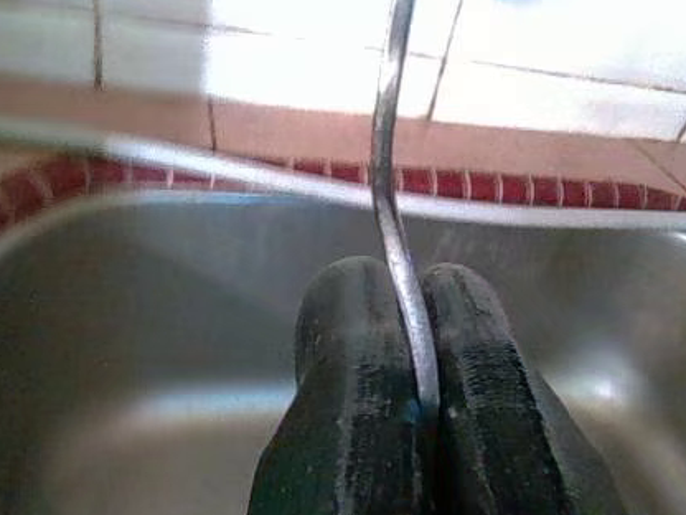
The spot at (83,134) has a depth from the camera of 28.4 cm.
From the viewpoint of this photo, the spot at (642,352) is 39.9 cm away.
Looking through the camera, the spot at (606,291) is about 38.2 cm away.
The camera is separated from the spot at (459,61) by 37.7 cm.
Comparing how far the spot at (573,80) and the spot at (58,471) are from the camera, the nearer is the spot at (58,471).
The spot at (55,132) has a depth from the camera of 28.1 cm.
A straight line from the spot at (55,132) to the spot at (83,134) would be 1.1 cm long.
